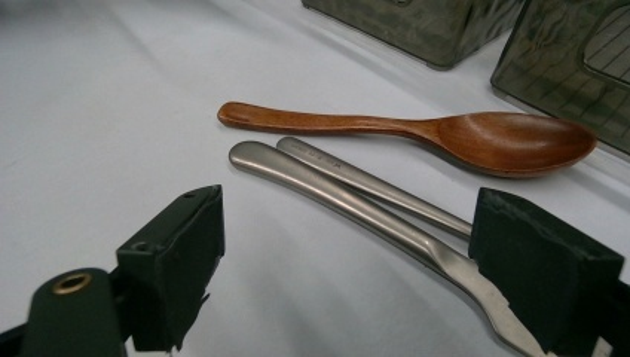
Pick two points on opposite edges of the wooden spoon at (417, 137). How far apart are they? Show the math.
Physical size: about 17.9 cm
Edge pixels: (220, 121), (590, 152)
Size in pixels = sqrt((590 - 220)^2 + (152 - 121)^2) = 371 px
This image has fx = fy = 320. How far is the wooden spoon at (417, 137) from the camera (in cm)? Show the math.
Distance from the camera = focal length * physical size / size in pixels = 320 * 17.9 / 371 = 15.4 cm
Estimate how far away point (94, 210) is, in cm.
15.2
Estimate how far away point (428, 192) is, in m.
0.15
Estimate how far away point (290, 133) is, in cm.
17.6
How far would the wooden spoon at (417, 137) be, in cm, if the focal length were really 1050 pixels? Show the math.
Distance from the camera = focal length * physical size / size in pixels = 1050 * 17.9 / 371 = 50.7 cm
